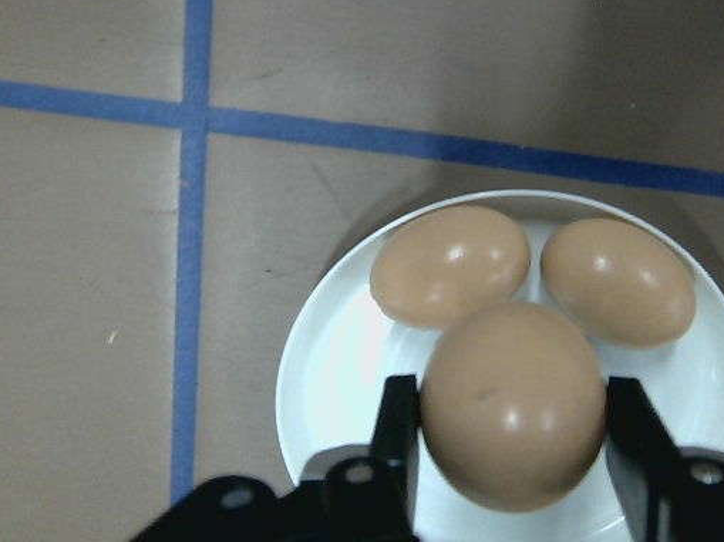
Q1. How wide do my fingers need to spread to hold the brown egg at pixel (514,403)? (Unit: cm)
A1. 3.7 cm

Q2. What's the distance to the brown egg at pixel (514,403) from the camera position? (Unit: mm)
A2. 124 mm

